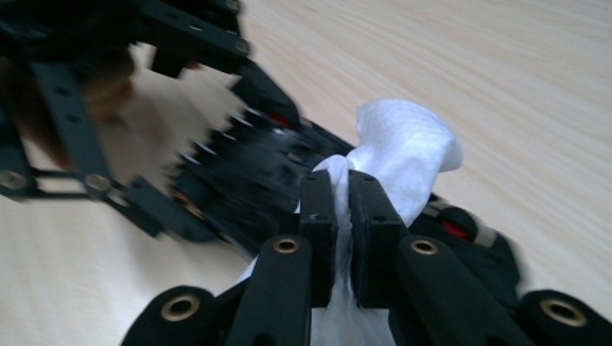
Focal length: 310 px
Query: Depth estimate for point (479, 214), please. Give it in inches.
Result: approximately 6 inches
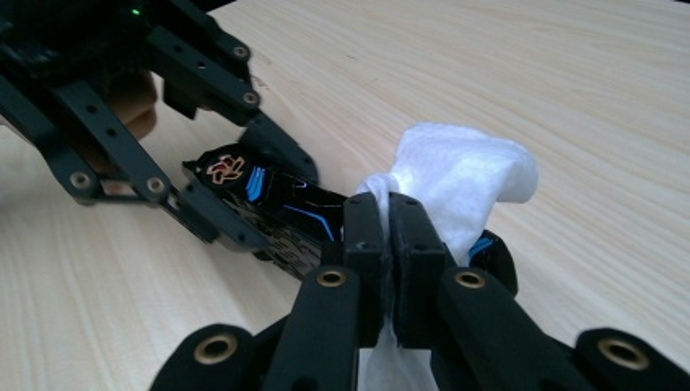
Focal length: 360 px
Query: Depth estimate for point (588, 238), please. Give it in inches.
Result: approximately 7 inches
